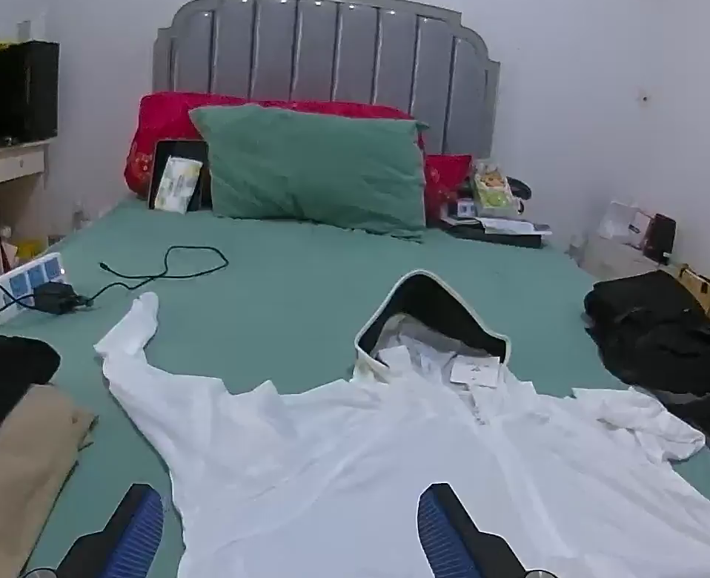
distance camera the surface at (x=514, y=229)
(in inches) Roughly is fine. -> Roughly 54 in.
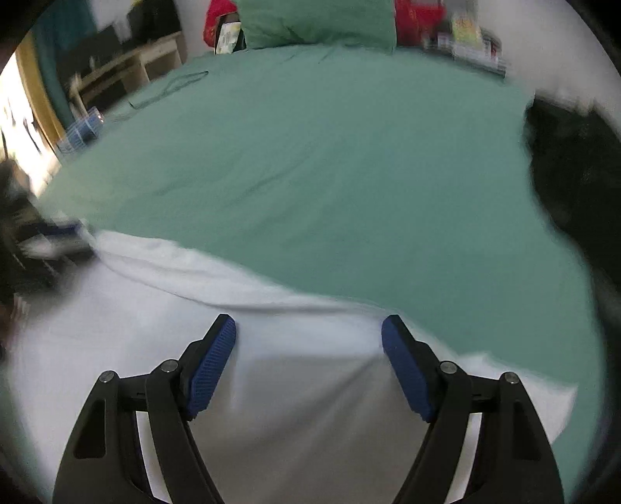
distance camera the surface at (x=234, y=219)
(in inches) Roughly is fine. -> Roughly 6 in.
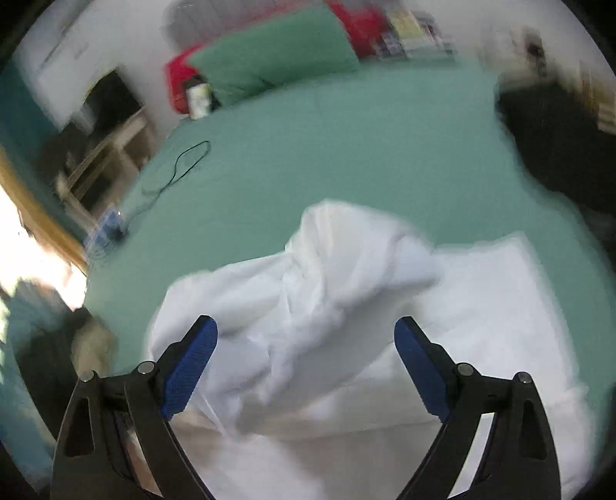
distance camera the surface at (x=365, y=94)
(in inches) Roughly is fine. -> Roughly 20 in.
